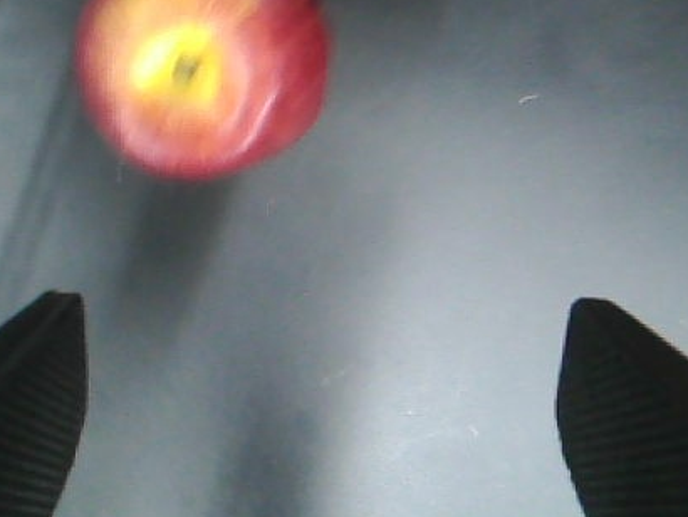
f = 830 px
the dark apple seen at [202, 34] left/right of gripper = Left
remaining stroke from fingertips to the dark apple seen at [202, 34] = 13.2 cm
